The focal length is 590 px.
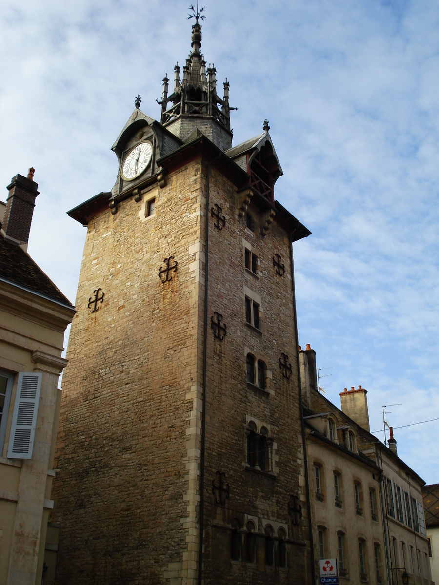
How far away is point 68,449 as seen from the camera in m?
19.1

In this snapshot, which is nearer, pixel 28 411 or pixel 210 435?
pixel 28 411

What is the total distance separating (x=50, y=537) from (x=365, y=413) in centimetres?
1761

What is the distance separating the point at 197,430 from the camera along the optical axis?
625 inches

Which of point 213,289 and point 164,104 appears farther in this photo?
point 164,104

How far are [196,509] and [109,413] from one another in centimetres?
485

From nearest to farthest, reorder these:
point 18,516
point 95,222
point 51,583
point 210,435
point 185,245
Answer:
point 18,516 < point 51,583 < point 210,435 < point 185,245 < point 95,222

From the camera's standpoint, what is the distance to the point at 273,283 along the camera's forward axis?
22516 mm

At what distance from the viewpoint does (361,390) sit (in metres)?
30.2

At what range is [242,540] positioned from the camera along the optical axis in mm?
16141

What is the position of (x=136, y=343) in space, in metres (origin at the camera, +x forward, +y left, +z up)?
(18.95, 2.64, -1.63)

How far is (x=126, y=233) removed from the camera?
2191 centimetres

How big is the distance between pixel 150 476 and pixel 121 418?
241 centimetres

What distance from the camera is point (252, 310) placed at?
67.6 feet

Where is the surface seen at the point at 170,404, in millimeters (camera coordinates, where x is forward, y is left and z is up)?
(16828, 1388, -3184)

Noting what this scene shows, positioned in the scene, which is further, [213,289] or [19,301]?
[213,289]

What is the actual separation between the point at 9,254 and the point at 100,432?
7309mm

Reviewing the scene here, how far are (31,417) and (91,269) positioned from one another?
11.9 m

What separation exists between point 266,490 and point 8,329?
9.85m

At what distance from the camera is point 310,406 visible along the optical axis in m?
25.3

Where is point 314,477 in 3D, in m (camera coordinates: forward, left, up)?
(20.95, -3.36, -6.53)

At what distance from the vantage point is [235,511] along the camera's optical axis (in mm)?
16234

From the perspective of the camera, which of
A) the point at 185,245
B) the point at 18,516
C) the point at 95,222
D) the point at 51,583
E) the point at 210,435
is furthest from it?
the point at 95,222
